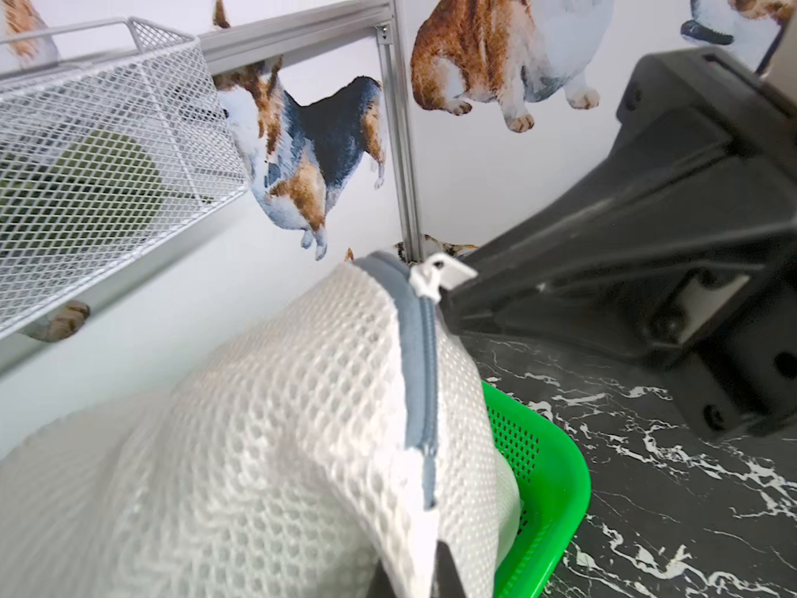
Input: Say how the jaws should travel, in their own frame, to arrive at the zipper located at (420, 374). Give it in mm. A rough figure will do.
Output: 0 millimetres right, 40 millimetres up, 17 millimetres forward
